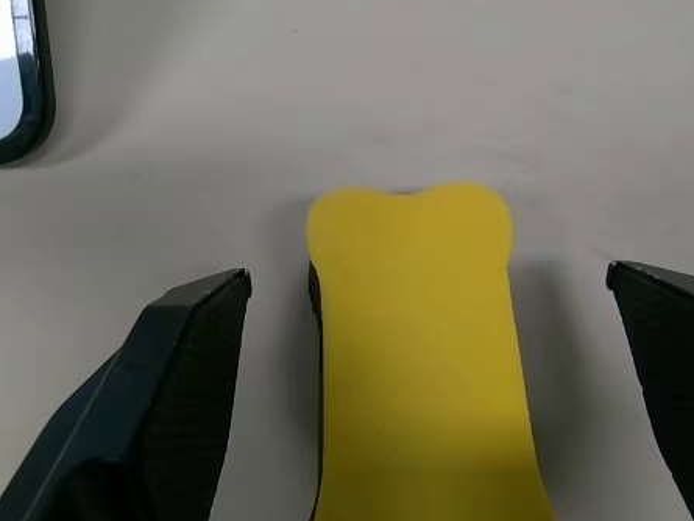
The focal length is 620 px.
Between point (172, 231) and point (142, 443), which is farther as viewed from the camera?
point (172, 231)

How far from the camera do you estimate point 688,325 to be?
7.9 cm

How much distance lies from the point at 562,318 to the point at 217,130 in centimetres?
7.5

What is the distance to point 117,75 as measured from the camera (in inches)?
4.66

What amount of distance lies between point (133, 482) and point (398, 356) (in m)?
0.045

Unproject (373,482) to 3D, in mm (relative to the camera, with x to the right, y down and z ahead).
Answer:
(4, 31, 88)

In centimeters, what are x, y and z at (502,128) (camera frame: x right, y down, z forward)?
(3.2, -2.7, 12.4)

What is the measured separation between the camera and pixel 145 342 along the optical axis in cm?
7.2

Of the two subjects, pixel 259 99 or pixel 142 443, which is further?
pixel 259 99

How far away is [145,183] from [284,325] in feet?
0.123

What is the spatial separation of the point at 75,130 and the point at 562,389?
10.3cm

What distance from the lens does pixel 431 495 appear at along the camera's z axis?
8.8 centimetres

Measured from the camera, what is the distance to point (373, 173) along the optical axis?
12.1 cm

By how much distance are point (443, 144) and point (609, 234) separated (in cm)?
3.7

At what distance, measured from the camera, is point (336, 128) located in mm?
121

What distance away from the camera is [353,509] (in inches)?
3.40

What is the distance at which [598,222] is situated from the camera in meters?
0.121

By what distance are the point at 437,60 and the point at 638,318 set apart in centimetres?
6.5

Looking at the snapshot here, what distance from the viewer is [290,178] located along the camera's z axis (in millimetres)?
119

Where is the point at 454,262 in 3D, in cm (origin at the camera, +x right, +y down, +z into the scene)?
(1.8, 0.0, 10.0)

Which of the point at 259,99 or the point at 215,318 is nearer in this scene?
the point at 215,318
